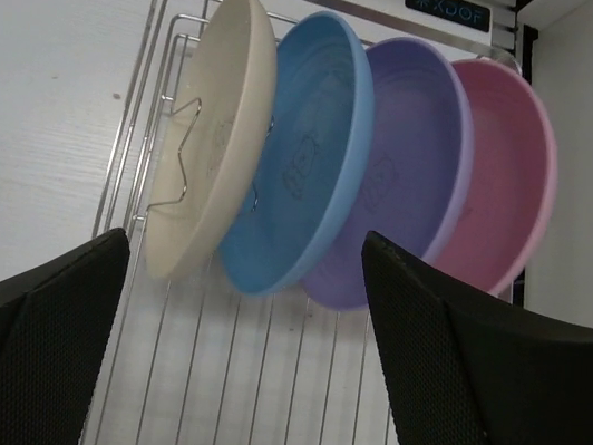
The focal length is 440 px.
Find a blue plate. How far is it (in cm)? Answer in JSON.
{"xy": [314, 155], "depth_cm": 29.9}
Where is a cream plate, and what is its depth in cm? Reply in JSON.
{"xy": [191, 239], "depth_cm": 22.7}
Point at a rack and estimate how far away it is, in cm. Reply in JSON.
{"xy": [219, 370], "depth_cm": 37.8}
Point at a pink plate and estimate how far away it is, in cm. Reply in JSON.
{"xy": [503, 220], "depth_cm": 27.1}
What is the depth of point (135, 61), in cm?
40.6
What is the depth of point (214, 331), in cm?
38.3
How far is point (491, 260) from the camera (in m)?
0.27
